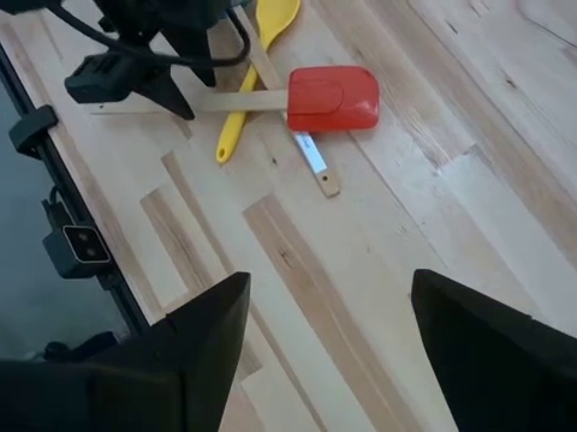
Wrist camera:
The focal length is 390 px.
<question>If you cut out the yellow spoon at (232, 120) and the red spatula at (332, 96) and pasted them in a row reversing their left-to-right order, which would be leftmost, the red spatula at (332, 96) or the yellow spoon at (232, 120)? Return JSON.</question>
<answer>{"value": "the red spatula"}</answer>
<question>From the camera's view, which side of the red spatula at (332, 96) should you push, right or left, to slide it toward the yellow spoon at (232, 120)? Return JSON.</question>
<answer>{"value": "right"}</answer>
